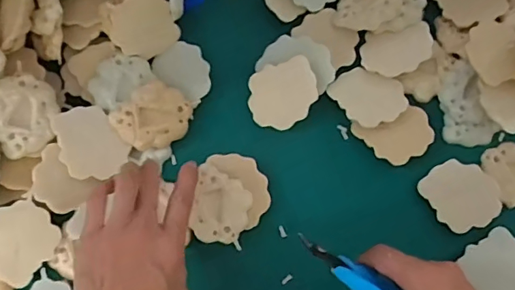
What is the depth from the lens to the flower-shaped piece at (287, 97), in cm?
44.6
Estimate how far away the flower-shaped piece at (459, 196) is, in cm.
43.7
